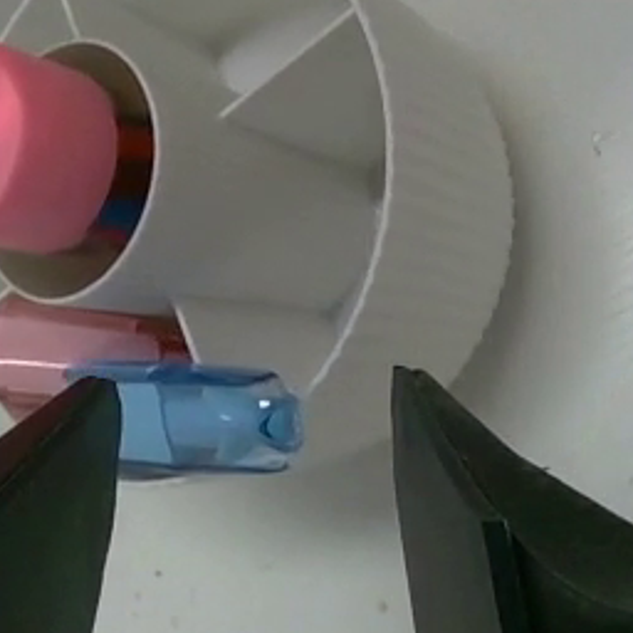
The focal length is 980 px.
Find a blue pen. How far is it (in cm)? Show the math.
Position in the image: (189, 419)
Endpoints: (185, 364), (185, 471)
Apparent size = 471 - 364 = 107 px
True size ≈ 2.3 cm
Distance = focal length · true size / apparent size = 980 · 2.3 / 107 = 21.1 cm
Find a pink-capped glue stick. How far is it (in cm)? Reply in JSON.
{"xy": [1, 147], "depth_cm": 19.3}
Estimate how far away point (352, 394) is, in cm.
22.8
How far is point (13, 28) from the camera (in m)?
0.28
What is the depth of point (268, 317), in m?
0.25
